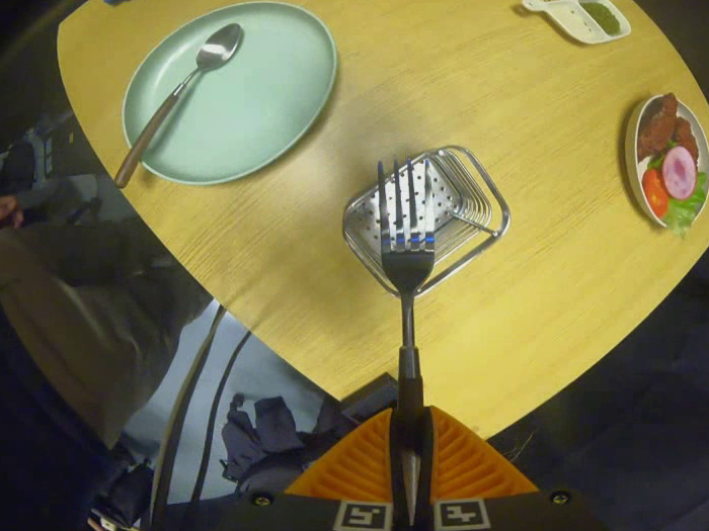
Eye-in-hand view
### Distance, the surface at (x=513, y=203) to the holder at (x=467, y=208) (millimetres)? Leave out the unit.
50

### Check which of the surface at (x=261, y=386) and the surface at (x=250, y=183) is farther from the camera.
surface at (x=261, y=386)

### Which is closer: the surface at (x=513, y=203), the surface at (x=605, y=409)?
surface at (x=513, y=203)

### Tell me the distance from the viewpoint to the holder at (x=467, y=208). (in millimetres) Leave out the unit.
286

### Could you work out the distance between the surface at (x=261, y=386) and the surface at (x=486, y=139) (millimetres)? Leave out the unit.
1226

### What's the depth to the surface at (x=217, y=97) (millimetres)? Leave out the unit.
247

